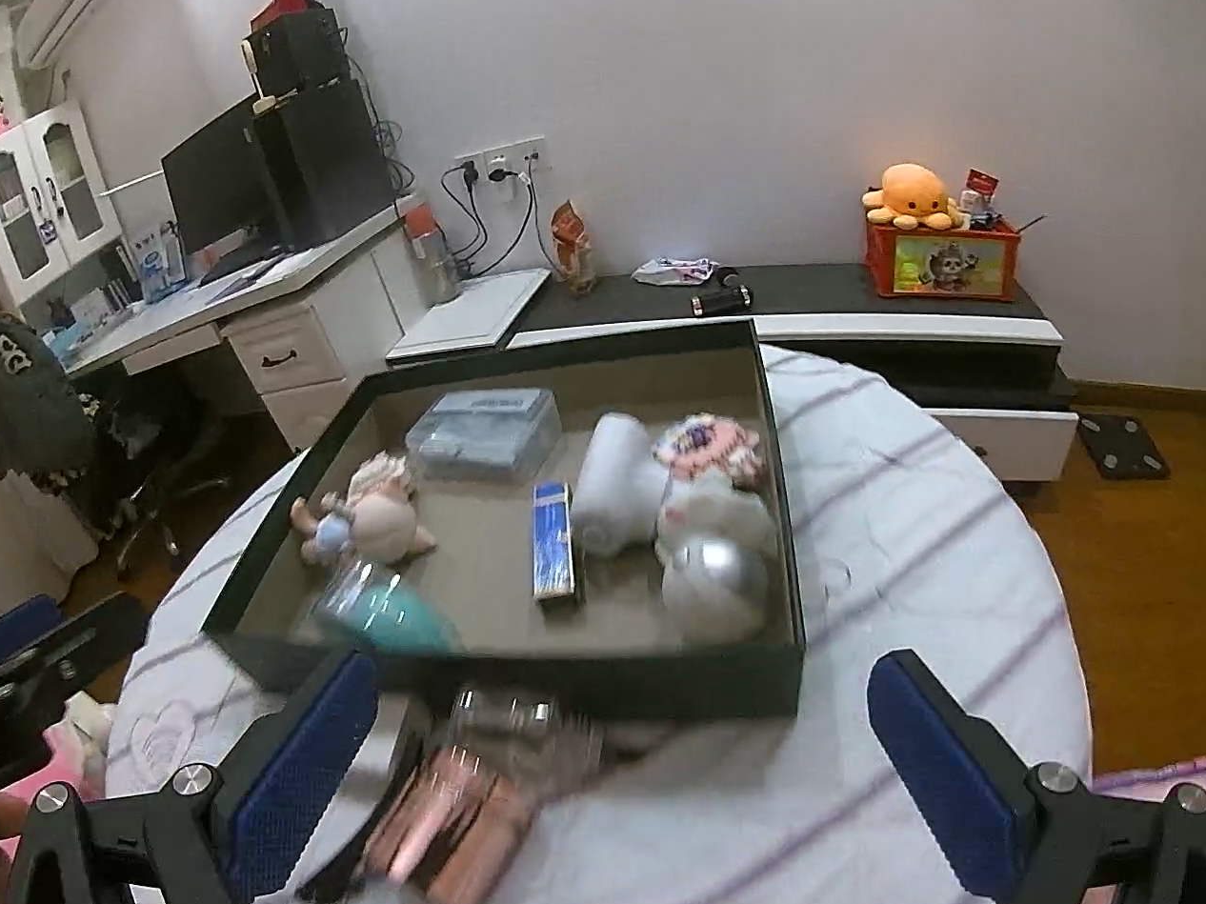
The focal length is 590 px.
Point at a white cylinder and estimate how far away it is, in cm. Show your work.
Pixel: (615, 479)
Endpoints: (601, 557), (638, 420)
Size in the image = sqrt((638 - 601)^2 + (557 - 420)^2) = 142 px
True size ≈ 6.9 cm
Depth = focal length * true size / size in the image = 590 * 6.9 / 142 = 28.7 cm
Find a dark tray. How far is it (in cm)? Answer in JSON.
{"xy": [534, 674], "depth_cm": 20.2}
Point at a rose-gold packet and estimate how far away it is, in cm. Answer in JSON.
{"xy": [458, 827], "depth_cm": 16.8}
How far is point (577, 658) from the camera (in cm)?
19.2
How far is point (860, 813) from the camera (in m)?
0.176
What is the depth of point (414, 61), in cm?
110.2
